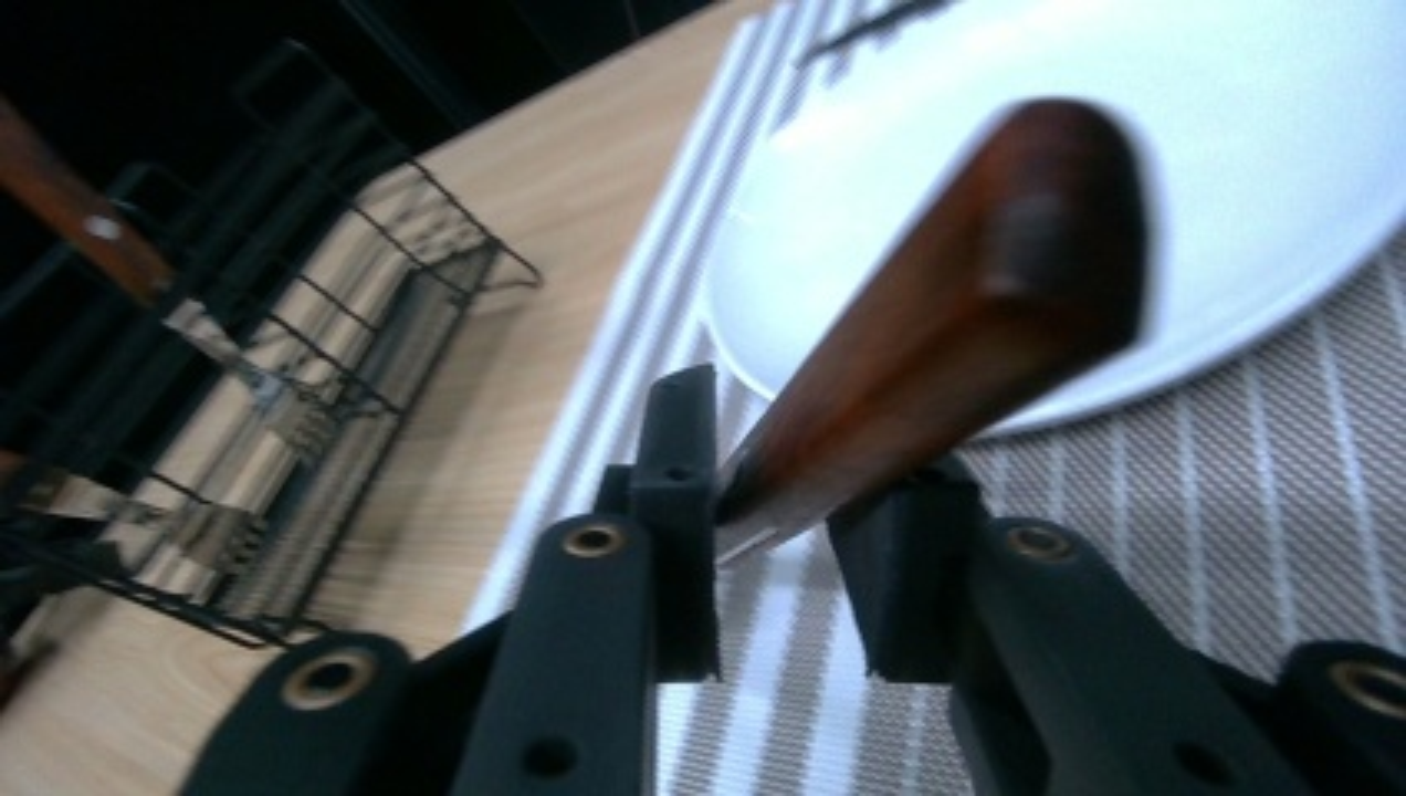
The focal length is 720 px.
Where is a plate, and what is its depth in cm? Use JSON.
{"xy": [1251, 91], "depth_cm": 19.4}
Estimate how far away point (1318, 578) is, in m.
0.127
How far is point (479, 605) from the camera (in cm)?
25.3
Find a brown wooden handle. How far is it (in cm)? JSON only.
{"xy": [41, 180], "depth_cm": 20.1}
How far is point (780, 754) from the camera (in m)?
0.162
